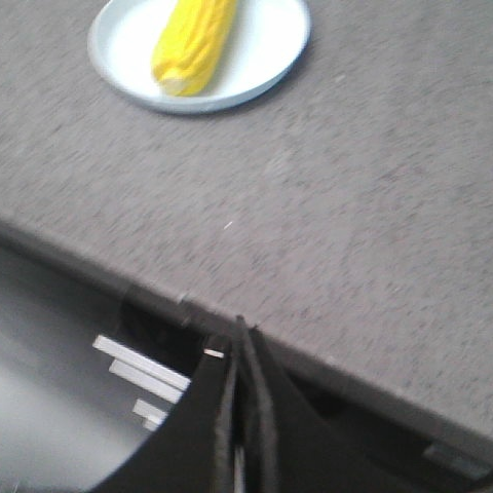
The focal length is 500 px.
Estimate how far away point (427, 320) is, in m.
0.304
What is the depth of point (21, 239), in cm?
37.9
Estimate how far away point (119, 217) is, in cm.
35.8
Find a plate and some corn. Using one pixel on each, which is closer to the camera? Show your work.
Plate: at (269, 33), depth ≈ 45.7 cm
Corn: at (192, 40), depth ≈ 39.3 cm
Compare the depths: 39.3 < 45.7
Closer: corn
